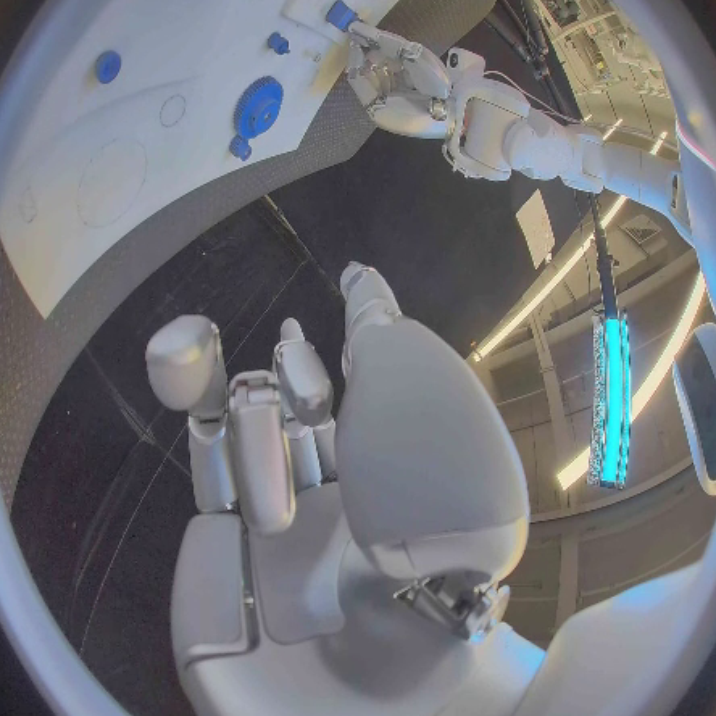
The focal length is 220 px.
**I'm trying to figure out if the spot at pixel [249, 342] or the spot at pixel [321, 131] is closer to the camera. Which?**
the spot at pixel [321, 131]

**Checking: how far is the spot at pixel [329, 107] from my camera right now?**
roughly 10.5 inches

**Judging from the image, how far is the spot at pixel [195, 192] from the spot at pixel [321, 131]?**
roughly 10.4 inches

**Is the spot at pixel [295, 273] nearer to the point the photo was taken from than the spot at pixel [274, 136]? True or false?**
false

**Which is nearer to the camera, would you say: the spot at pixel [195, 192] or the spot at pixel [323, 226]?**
the spot at pixel [195, 192]

